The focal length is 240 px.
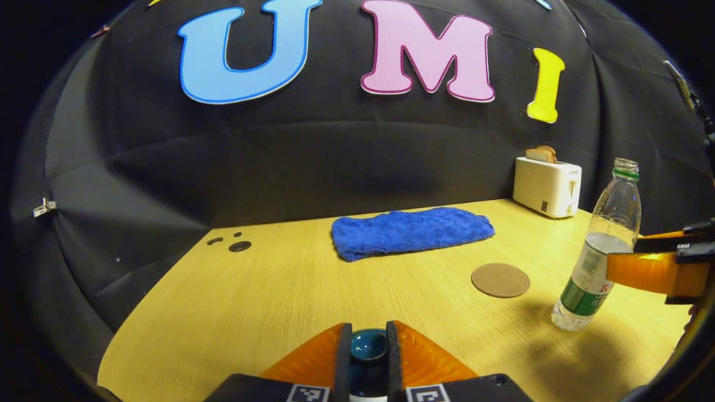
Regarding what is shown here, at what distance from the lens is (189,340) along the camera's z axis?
7.79 inches

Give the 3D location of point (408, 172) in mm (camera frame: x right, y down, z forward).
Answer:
(127, -82, 584)

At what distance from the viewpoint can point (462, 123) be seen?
0.543 metres

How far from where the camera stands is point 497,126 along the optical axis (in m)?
0.559

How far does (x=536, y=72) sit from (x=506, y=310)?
0.770m

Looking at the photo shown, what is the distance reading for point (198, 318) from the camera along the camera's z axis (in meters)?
0.245

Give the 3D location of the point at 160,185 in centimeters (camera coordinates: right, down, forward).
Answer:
(-50.9, -6.0, 46.5)

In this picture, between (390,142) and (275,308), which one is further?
(390,142)

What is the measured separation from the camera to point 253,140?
0.483 m

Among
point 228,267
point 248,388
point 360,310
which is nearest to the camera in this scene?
point 248,388

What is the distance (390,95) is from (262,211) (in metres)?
0.441

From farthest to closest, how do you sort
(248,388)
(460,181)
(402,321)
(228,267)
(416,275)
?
(460,181) > (228,267) > (416,275) > (402,321) > (248,388)

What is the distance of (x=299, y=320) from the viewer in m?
0.261

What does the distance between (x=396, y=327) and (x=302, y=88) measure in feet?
1.658

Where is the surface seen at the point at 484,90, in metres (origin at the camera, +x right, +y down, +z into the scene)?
(0.325, -0.335, 0.503)

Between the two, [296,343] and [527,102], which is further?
[527,102]

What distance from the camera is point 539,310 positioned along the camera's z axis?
0.221 metres

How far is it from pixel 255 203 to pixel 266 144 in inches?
6.78

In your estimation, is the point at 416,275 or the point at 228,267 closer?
the point at 416,275

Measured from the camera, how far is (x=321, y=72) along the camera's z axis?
0.442 metres

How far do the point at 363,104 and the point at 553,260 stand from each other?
532 mm

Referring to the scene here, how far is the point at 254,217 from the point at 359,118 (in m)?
0.378

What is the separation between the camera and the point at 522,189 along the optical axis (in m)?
0.615
